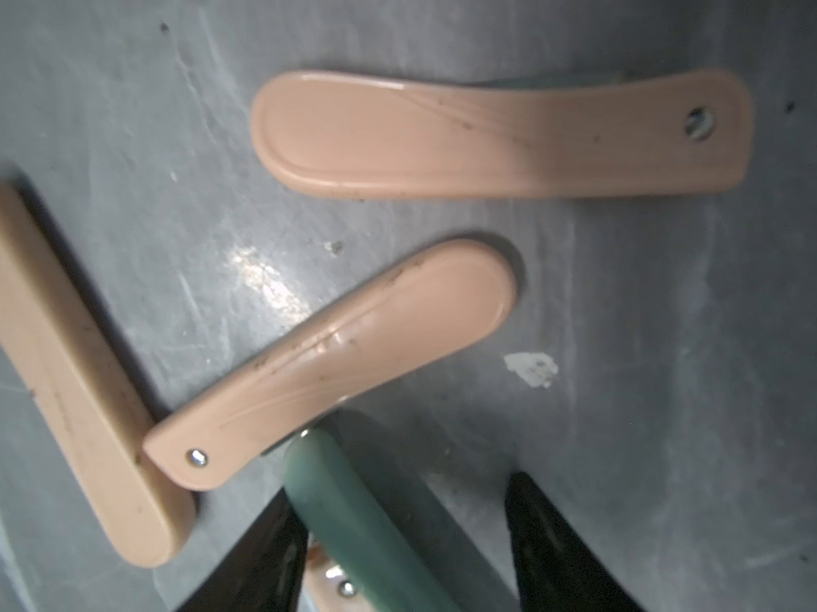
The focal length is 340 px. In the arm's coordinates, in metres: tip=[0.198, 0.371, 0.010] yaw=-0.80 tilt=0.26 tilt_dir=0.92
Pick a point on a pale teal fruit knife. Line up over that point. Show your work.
Pale teal fruit knife: at (343, 509)
Where the gripper would land: (399, 493)
Gap right in the image ≈ -0.012 m
Gap up in the image ≈ 0.009 m (as if seen from straight overhead; perspective puts the point's pixel below the landing spot)
Image right, in the arm's axes = (cos(yaw), sin(yaw)) = (cos(-0.80), sin(-0.80)) = (0.697, -0.717)
Image up, in the arm's axes = (-sin(yaw), cos(yaw)) = (0.717, 0.697)
Move = gap right · image right + gap up · image up = -0.012 · (0.697, -0.717) + 0.009 · (0.717, 0.697) = (-0.002, 0.015) m
Goal = tip + move = (0.198, 0.371) + (-0.002, 0.015) = (0.196, 0.386) m
Length of the move = √((-0.002)² + 0.015²) = 0.015 m
Lined up before moving (within 0.02 m)? 0.015 < 0.02, so yes
